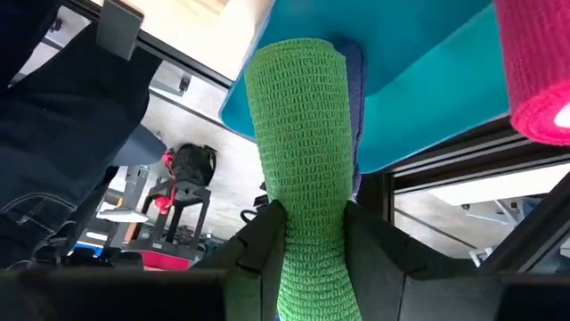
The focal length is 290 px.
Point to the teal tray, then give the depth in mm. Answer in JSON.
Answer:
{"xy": [419, 99], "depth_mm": 194}

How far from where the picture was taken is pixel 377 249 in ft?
0.234

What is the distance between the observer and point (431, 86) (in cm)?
18.7

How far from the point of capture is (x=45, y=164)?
0.494 m

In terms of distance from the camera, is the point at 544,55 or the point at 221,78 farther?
the point at 221,78

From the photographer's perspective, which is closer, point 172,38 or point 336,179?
point 336,179

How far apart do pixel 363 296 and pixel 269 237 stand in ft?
0.110

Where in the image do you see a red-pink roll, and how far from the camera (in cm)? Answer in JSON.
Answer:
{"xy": [534, 71], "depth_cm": 8.5}

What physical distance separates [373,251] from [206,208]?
3.215 metres

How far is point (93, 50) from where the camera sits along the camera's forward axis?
0.598 meters

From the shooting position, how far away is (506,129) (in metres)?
0.245

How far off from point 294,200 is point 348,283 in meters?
0.034

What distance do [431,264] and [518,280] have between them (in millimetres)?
27

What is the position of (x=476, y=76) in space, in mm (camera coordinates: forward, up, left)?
(158, 47, -105)

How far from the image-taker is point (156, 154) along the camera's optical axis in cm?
126.1

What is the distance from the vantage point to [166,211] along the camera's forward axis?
2772mm

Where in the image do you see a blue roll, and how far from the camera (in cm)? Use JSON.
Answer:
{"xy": [355, 71], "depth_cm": 19.4}

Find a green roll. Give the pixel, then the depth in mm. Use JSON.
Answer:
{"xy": [298, 117], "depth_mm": 100}

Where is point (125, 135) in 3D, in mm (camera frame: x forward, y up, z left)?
(634, 58, 352)

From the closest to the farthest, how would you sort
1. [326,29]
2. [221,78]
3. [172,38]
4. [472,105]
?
1. [472,105]
2. [326,29]
3. [172,38]
4. [221,78]

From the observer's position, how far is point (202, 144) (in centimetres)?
225.1
